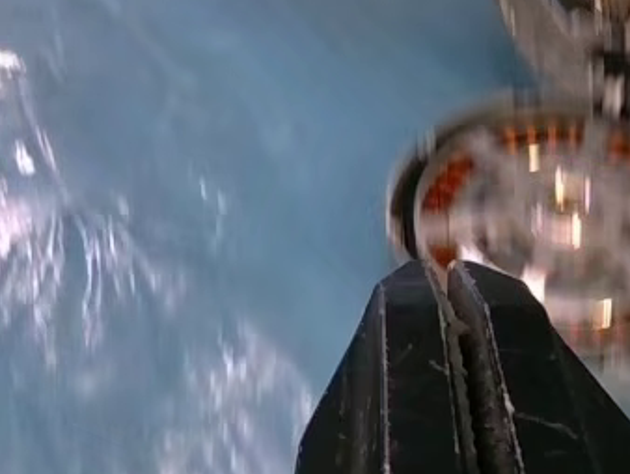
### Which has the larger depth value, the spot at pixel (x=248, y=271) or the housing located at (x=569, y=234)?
the spot at pixel (x=248, y=271)

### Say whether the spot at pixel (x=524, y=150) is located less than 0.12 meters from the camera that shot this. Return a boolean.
false

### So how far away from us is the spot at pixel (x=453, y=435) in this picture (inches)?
2.5 inches

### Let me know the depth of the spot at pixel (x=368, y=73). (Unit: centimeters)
26.4 centimeters

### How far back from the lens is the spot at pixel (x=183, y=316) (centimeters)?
21.3 centimeters

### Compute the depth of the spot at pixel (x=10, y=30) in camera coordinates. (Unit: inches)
12.4 inches

